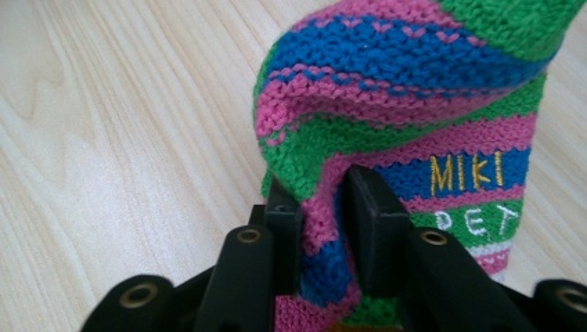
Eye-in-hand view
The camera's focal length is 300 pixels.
Q1. distance camera pixel (528,264)
A1. Maybe 12.5 centimetres.

Q2. In this picture, how far from the camera is pixel (584,174)?
A2. I'd estimate 13.4 centimetres.

Q3. Given pixel (212,46) and pixel (425,168), return the one farther from the camera.
A3. Pixel (212,46).

Q4. What's the z-distance of pixel (483,141) from the camera?
A4. Its depth is about 9.1 centimetres.

Q5. What's the length of the vector from pixel (584,174) to pixel (353,302)?
A5. About 13.1 centimetres apart.

Q6. Quick check: how far is pixel (483,141) from pixel (352,213)?
A6. The distance is about 4.7 centimetres.

Q7. How much distance separates the camera from pixel (353,302)?
A7. Around 7.8 centimetres.

